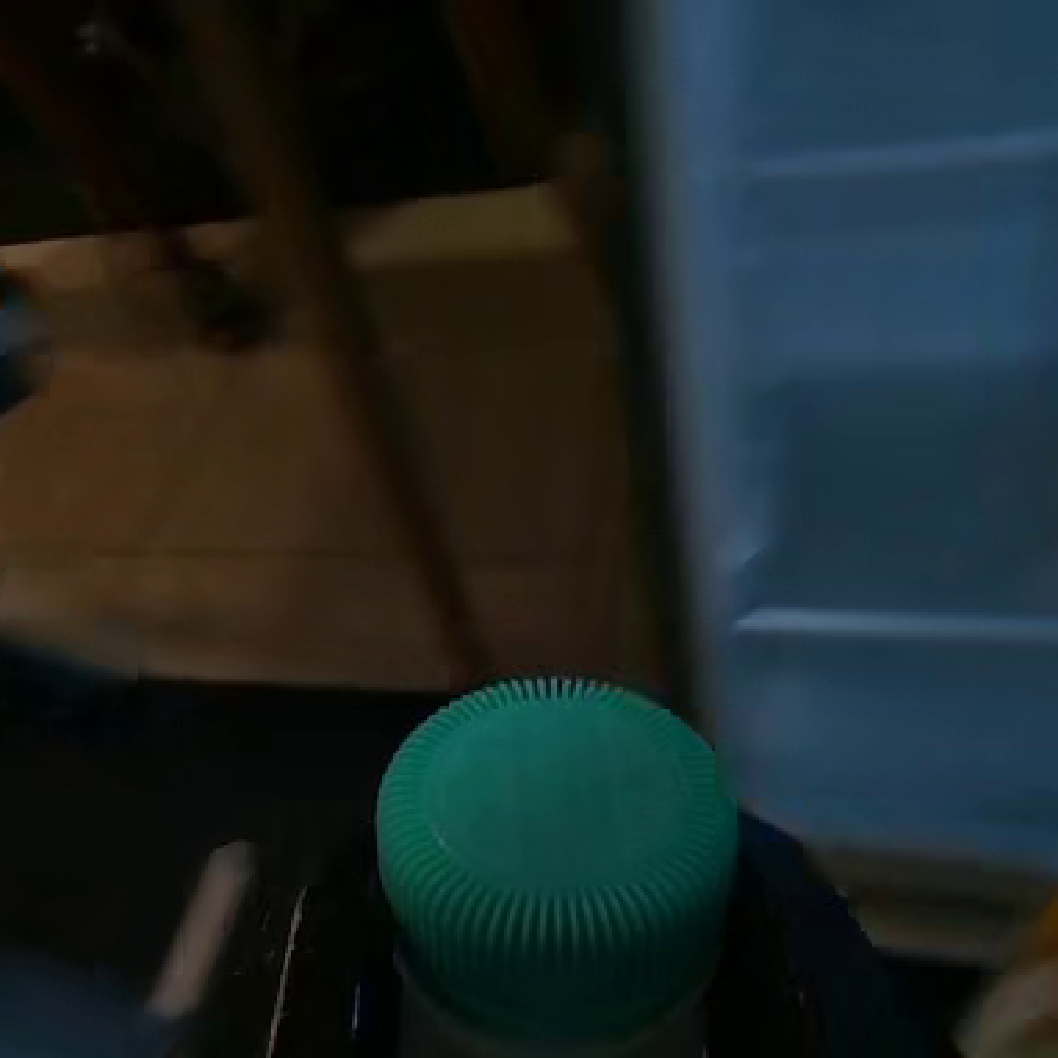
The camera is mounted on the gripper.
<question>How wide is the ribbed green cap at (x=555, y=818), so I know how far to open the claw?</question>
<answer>Maybe 2.6 centimeters.</answer>
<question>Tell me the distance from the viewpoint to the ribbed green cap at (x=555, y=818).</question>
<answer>8.1 centimeters, roughly.</answer>
